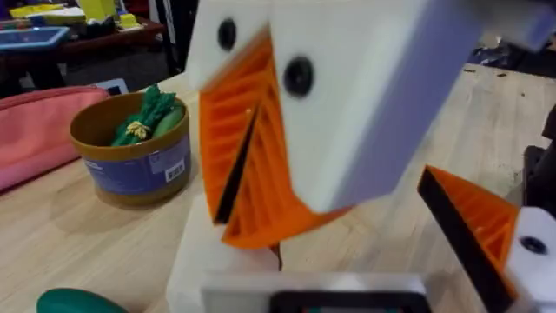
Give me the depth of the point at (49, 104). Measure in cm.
about 45.5 cm
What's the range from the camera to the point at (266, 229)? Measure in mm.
about 120 mm
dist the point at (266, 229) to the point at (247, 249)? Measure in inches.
about 1.1 in
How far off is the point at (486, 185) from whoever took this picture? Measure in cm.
about 44.1 cm
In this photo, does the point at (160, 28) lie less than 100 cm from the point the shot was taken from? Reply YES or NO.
NO
